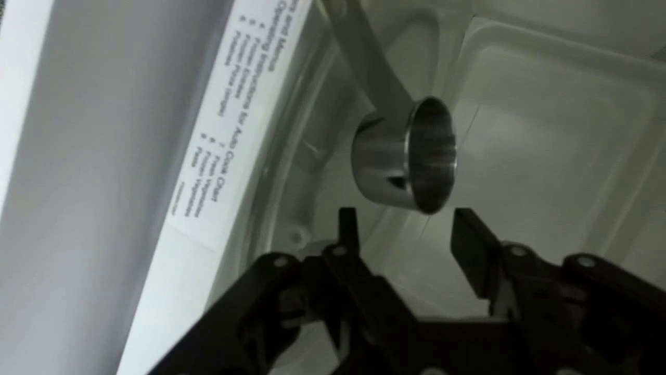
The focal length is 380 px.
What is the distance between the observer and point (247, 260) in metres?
0.163

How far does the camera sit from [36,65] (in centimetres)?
10.7

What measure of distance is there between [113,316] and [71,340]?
0.68 inches

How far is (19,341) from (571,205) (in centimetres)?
40.3

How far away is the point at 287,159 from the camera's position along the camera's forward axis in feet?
0.521

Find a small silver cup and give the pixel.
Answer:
(382, 162)

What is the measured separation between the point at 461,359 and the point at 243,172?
9.6cm

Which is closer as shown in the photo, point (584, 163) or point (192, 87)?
point (192, 87)

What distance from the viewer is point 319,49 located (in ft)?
0.470

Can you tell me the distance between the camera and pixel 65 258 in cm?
13.8

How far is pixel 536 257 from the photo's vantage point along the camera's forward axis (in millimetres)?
123

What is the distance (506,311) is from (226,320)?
7.5 centimetres

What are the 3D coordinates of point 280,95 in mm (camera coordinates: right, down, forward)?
(-20, -34, 138)

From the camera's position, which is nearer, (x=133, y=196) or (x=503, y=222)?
(x=133, y=196)

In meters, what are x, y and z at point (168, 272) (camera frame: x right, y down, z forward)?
(-0.067, 0.033, 0.153)

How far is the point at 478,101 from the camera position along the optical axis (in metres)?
0.384

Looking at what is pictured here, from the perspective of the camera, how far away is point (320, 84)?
15.4 centimetres

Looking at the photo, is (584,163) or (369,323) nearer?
(369,323)
